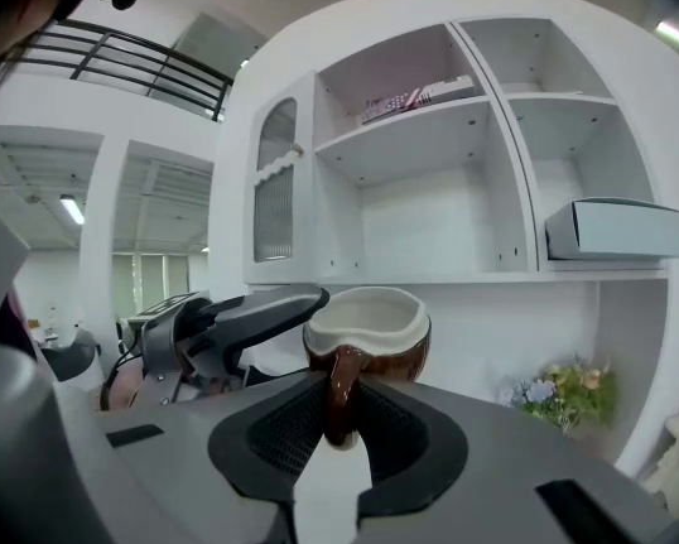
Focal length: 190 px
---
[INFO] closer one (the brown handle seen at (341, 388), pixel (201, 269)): the brown handle seen at (341, 388)
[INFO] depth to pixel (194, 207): 2760mm
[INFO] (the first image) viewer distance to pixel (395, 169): 511mm
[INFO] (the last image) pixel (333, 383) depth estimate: 95mm
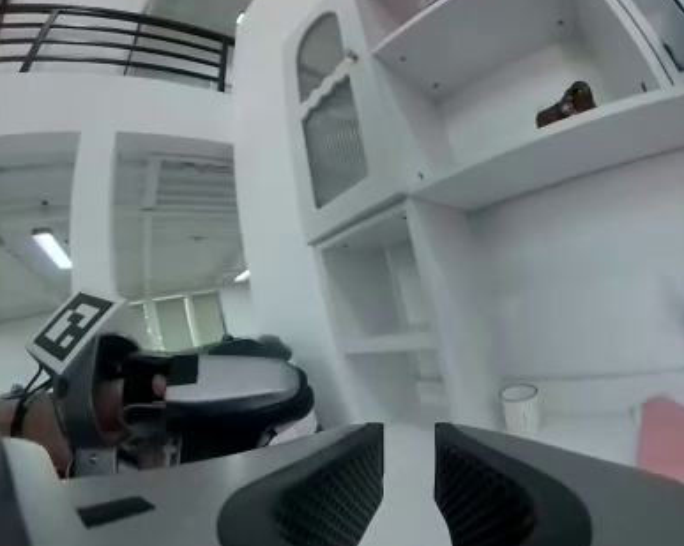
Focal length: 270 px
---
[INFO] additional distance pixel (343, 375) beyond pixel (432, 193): 190mm
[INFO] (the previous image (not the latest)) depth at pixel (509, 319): 396mm
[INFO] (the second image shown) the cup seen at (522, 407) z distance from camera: 396mm
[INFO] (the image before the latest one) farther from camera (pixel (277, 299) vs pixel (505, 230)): pixel (505, 230)
